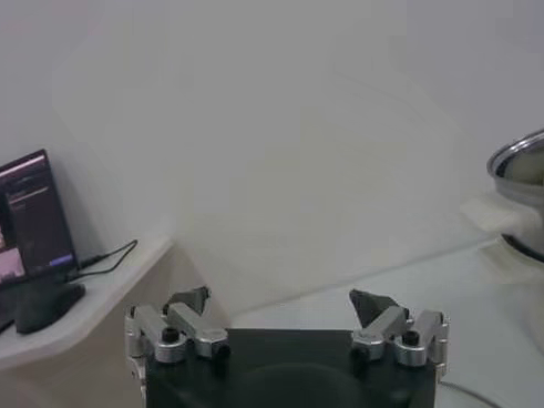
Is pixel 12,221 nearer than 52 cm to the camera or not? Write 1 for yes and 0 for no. 0
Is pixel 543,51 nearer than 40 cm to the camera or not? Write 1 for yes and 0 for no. 0
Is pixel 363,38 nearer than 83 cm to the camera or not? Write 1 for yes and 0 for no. 1
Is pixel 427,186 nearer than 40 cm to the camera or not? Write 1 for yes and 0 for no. 0
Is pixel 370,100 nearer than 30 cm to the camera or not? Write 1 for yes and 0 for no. 0
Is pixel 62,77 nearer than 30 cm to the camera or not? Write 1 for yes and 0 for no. 0
